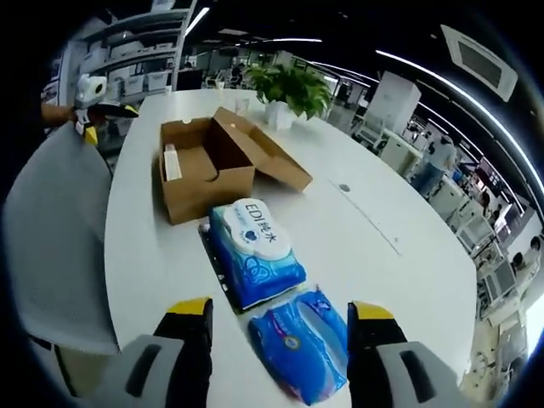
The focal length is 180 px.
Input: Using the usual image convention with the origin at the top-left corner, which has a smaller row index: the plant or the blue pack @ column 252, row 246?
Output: The plant.
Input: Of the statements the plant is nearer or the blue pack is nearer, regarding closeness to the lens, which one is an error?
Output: The plant is nearer.
